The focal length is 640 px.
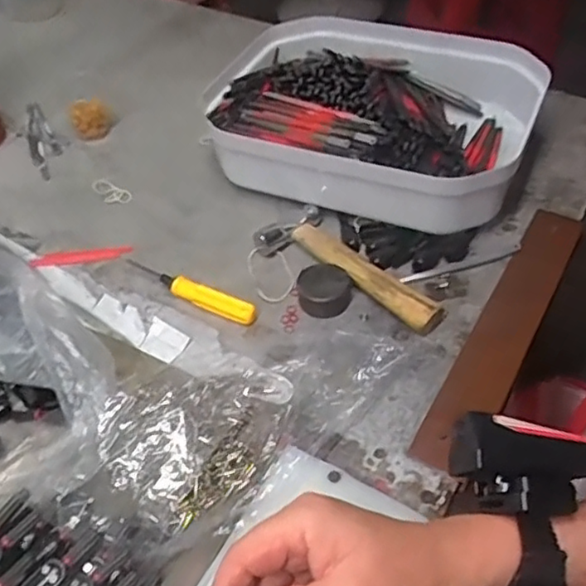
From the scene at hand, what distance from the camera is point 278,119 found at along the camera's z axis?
549 millimetres

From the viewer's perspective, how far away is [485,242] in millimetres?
516

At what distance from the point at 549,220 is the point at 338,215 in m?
0.174

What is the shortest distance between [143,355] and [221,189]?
0.622 feet

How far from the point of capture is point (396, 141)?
555 mm

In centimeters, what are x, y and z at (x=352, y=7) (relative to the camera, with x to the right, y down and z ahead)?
(22.9, -109.8, 245.4)

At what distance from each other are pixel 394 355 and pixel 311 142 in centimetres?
20.0

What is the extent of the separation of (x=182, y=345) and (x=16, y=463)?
0.427 feet

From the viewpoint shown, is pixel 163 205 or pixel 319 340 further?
pixel 163 205

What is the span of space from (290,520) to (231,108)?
0.395 m

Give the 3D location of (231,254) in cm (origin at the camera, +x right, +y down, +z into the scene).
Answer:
(-5.0, -3.2, 52.5)

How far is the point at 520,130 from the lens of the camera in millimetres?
590

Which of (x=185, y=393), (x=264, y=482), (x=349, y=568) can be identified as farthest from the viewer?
(x=185, y=393)

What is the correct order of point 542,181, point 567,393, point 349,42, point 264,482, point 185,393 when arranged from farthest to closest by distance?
point 567,393, point 349,42, point 542,181, point 185,393, point 264,482

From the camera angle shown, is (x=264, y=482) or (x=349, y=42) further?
(x=349, y=42)

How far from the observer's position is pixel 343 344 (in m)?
0.444

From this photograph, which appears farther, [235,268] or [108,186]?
[108,186]

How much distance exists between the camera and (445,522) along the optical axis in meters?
0.307

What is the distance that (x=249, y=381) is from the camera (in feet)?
1.407

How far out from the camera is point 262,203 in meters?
0.557

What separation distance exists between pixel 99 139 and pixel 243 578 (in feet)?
1.611

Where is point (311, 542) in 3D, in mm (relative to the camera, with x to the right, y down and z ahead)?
(8, 107, 273)

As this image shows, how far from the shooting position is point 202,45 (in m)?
0.768
